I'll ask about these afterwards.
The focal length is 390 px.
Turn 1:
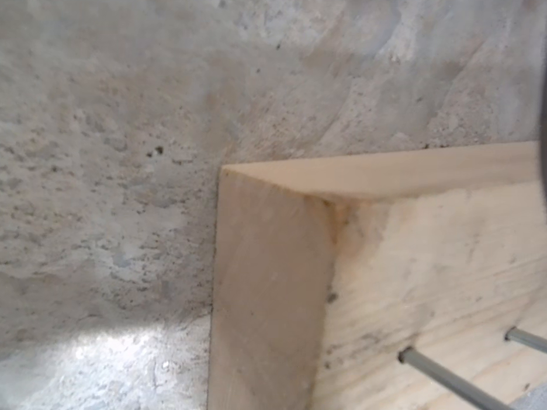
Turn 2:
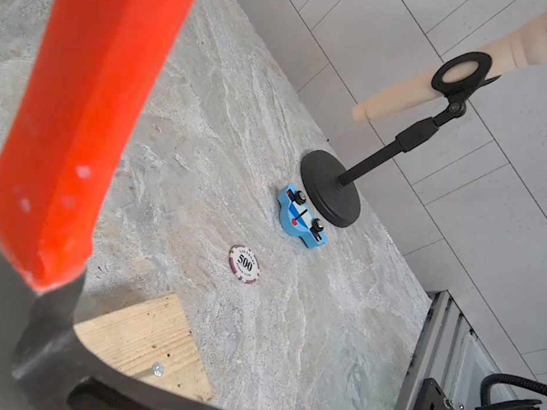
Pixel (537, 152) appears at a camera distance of 63.9 cm.
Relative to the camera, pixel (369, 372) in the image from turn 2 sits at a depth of 48.3 cm.
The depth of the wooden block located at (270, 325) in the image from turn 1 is 9.2 cm.
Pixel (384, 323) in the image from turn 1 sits 9.3 cm from the camera.
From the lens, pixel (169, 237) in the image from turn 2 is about 34.6 cm away.
